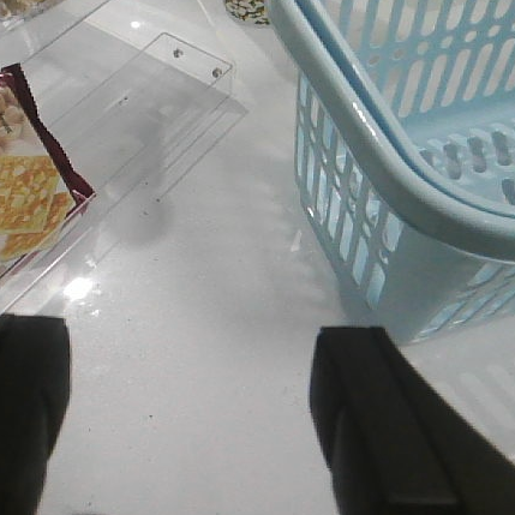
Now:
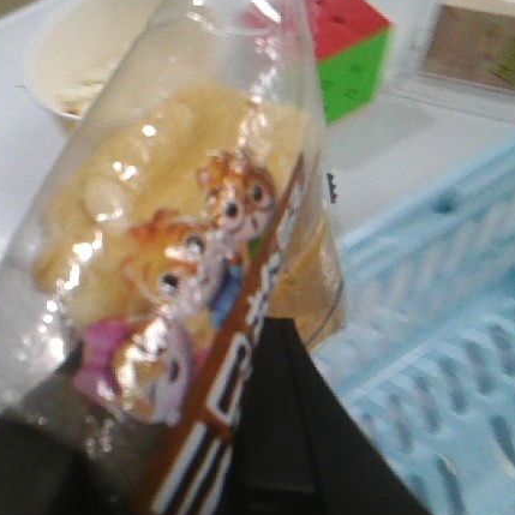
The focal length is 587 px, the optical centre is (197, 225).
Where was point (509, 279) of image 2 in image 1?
out of view
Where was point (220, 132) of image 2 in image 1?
out of view
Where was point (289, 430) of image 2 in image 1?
on the gripper
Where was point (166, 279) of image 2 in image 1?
out of view
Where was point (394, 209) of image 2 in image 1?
out of view
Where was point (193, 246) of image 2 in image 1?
out of view
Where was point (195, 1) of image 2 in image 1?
out of view
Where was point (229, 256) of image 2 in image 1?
out of view
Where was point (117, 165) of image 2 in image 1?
out of view
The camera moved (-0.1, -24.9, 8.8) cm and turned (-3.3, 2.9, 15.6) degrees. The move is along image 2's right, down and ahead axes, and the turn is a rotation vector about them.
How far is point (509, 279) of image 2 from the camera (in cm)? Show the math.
Match in image 1: out of view, so can't triangulate
Estimated depth ≈ 41.6 cm
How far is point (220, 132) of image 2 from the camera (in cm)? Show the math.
Match in image 1: out of view, so can't triangulate
Estimated depth ≈ 10.4 cm
